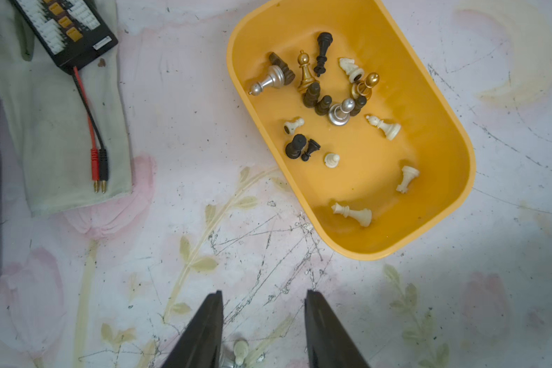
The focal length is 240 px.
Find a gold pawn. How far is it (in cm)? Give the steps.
Position in the image: (361, 89)
Edges: (359, 96), (371, 72)
Size in pixels = √((371 − 359)² + (96 − 72)²) = 27 px
True size ≈ 2.8 cm
Distance from the camera = focal length × true size / size in pixels = 240 × 2.8 / 27 = 24.9 cm
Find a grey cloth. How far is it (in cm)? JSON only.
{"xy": [43, 106], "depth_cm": 25.6}
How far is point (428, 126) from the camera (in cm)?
23.8
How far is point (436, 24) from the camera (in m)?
0.30
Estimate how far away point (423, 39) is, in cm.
29.9
